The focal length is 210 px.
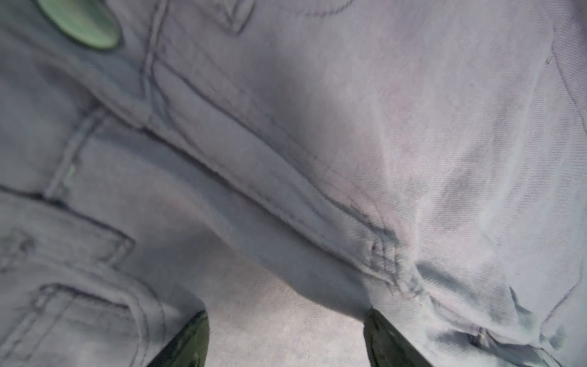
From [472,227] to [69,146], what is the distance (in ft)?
0.654

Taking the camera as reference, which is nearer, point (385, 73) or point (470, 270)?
point (385, 73)

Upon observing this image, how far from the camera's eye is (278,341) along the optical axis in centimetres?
10.8

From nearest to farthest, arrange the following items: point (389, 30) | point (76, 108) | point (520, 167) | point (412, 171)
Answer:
point (76, 108), point (389, 30), point (412, 171), point (520, 167)

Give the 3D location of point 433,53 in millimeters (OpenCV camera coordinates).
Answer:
(73, -68, 102)

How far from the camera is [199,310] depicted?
94 mm

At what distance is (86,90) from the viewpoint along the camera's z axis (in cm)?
6.6

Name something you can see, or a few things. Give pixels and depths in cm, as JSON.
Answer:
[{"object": "seamed fabric", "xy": [349, 127], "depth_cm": 9.4}]

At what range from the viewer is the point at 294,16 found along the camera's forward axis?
0.079m

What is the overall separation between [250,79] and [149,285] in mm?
88

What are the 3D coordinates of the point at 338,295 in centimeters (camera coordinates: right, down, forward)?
(2.5, 4.3, 9.8)

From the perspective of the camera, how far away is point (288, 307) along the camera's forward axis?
104 mm

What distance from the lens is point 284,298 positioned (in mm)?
102

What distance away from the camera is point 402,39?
96mm

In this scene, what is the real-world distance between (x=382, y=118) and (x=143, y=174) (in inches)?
4.14

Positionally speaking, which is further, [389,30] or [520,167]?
[520,167]

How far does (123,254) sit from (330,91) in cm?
10.4

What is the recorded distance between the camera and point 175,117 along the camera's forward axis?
74 millimetres
